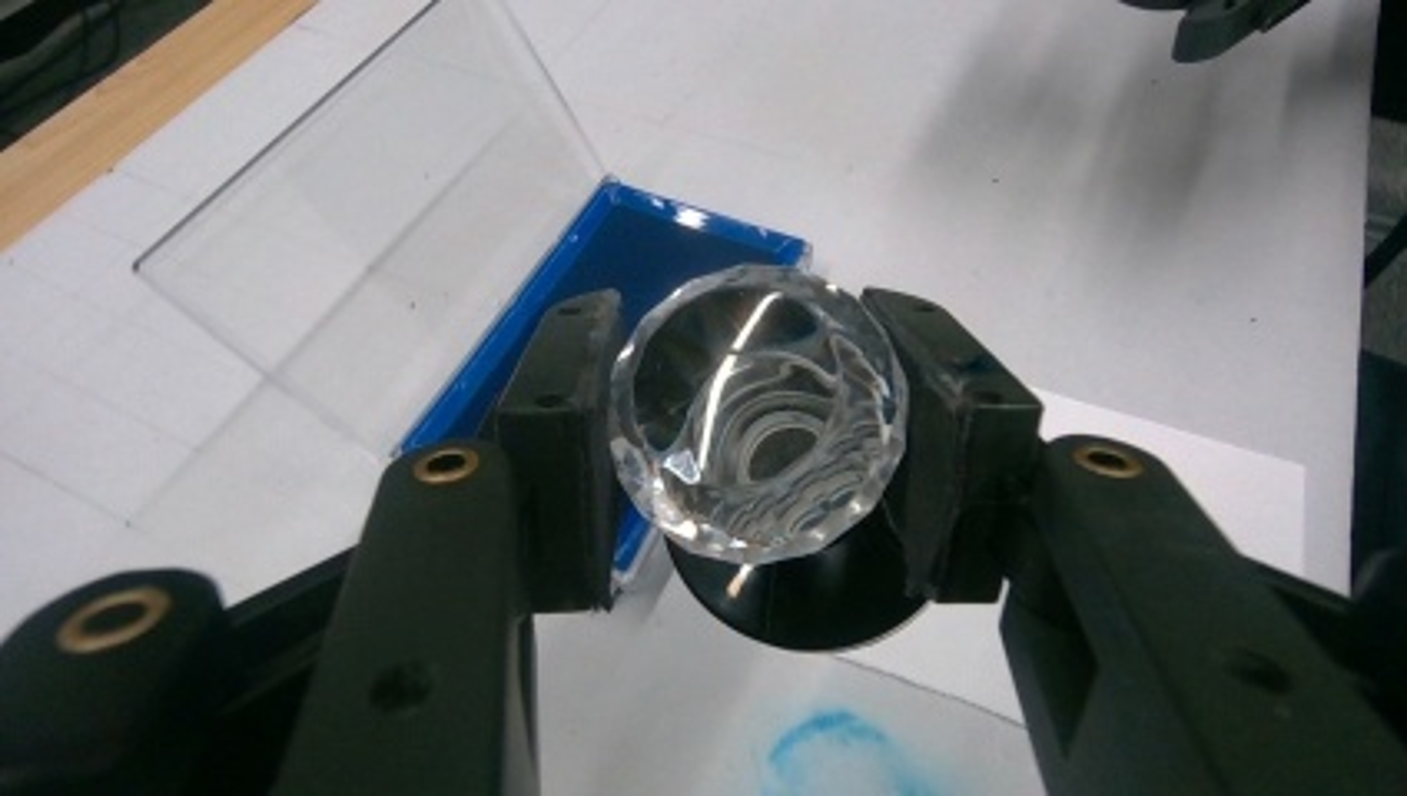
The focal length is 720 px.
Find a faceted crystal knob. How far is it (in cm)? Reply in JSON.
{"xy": [758, 393], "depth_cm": 9.9}
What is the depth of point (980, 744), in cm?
18.6
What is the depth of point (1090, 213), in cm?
27.7
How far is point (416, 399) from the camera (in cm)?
25.4
